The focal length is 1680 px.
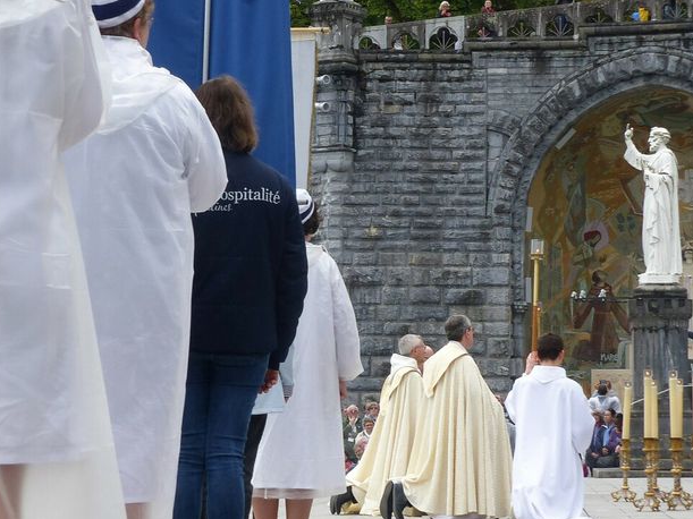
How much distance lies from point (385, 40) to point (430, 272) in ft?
14.1

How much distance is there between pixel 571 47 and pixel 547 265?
3.93 m

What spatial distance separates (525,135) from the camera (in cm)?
2907

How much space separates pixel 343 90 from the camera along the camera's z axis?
1153 inches

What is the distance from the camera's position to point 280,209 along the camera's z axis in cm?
680

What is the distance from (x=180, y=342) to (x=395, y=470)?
363 inches

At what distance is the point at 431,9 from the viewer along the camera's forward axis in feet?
119

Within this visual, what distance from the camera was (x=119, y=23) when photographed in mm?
5787

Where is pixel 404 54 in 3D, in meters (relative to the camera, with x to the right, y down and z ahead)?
(1.01, -3.58, 29.42)

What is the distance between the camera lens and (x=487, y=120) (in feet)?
95.8

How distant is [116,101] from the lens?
564 cm

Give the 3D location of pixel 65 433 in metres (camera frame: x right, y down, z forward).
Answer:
(-0.64, 0.40, 3.83)

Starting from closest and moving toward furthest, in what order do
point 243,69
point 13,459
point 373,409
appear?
point 13,459, point 243,69, point 373,409

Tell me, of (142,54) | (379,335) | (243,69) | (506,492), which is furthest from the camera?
(379,335)

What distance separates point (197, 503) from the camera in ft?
21.4

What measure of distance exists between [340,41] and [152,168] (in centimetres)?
2398

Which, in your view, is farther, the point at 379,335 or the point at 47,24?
the point at 379,335

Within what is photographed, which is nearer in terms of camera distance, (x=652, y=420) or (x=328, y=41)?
(x=652, y=420)

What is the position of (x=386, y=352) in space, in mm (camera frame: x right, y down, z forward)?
(681, 1605, 28980)

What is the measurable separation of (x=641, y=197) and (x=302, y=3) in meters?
9.65

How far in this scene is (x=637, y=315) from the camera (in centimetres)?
2431

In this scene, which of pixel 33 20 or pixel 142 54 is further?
pixel 142 54

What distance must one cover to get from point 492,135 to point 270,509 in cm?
2058
